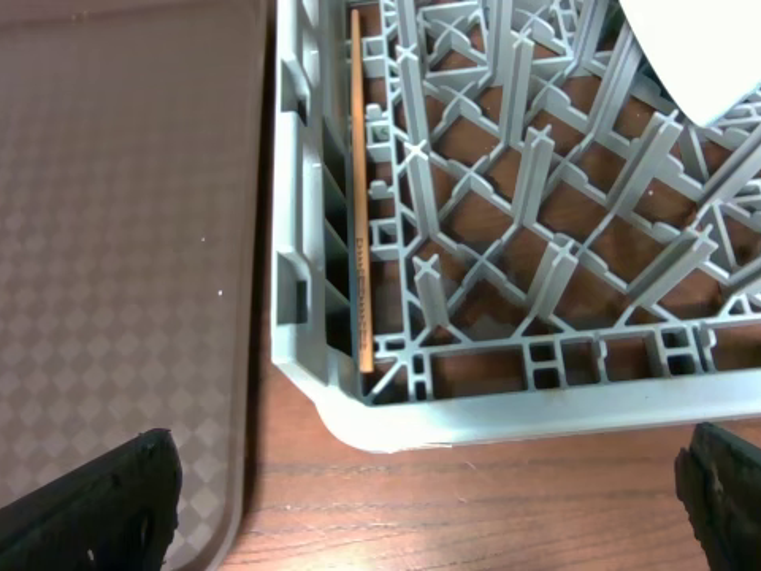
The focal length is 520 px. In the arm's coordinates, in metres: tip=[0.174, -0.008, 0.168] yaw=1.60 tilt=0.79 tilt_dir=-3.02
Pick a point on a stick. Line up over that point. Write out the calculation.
Stick: pixel (365, 324)
Where the gripper would land: (454, 472)
Offset right in the image ≈ -0.046 m
Offset up in the image ≈ 0.073 m
Image right, in the arm's axes = (cos(yaw), sin(yaw)) = (cos(1.60), sin(1.60)) = (-0.029, 1.000)
Image up, in the arm's axes = (-sin(yaw), cos(yaw)) = (-1.000, -0.029)
Move = offset right × image right + offset up × image up = -0.046 × (-0.029, 1.000) + 0.073 × (-1.000, -0.029) = (-0.072, -0.048) m
Goal = tip + move = (0.174, -0.008) + (-0.072, -0.048) = (0.102, -0.056) m
Distance to move = √((-0.072)² + (-0.048)²) = 0.087 m
Lined up before moving (within 0.02 m)? 0.087 ≥ 0.02, so no
